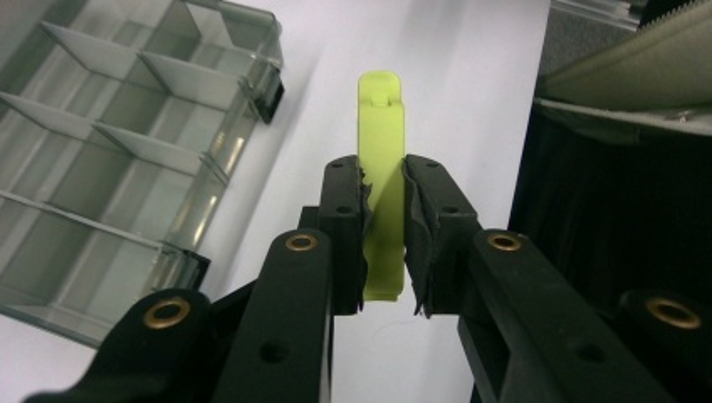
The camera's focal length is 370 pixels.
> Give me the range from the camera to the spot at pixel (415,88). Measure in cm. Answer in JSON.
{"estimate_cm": 25.0}
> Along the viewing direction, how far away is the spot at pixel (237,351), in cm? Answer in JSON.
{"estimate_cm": 5.0}
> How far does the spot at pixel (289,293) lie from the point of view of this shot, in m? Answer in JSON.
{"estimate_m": 0.061}
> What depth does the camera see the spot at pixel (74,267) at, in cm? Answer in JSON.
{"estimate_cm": 20.4}
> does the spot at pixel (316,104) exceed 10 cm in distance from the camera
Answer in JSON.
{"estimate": true}
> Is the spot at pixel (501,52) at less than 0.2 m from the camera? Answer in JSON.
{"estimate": false}
